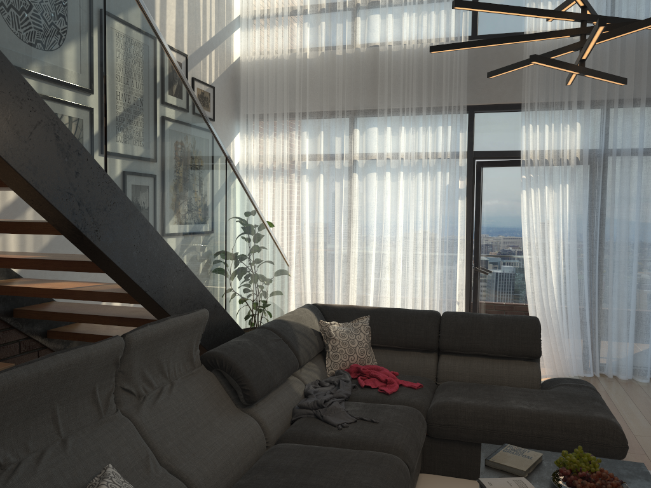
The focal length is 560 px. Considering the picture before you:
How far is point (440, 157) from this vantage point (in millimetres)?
5449

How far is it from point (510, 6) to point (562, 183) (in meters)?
3.26

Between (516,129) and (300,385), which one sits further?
(516,129)

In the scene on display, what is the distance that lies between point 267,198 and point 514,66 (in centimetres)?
371

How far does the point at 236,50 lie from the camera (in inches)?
233

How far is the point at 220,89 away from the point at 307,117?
0.90m

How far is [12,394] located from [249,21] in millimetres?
4962

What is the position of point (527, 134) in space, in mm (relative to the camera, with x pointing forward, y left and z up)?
(5054, -1809, 983)

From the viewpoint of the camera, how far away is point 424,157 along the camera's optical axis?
17.5 feet

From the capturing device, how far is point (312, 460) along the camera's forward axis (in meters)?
2.35

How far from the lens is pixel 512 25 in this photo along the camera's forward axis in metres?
5.37

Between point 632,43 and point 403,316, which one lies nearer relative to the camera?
point 403,316

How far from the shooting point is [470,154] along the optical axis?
546 cm

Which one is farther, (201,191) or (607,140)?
(607,140)

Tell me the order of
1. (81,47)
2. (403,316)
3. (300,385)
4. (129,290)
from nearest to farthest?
1. (81,47)
2. (129,290)
3. (300,385)
4. (403,316)

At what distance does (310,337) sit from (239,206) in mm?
946

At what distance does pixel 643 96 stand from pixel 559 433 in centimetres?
332

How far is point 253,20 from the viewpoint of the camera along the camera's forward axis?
5825 millimetres

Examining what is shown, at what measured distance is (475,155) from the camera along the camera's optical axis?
5455 millimetres

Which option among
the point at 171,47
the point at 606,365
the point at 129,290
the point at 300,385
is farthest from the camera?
the point at 606,365

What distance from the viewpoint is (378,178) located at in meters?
5.50

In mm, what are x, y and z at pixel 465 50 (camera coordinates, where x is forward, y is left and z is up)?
(5226, -1299, 1794)

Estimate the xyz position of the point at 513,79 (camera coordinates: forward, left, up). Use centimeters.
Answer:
(526, -175, 153)
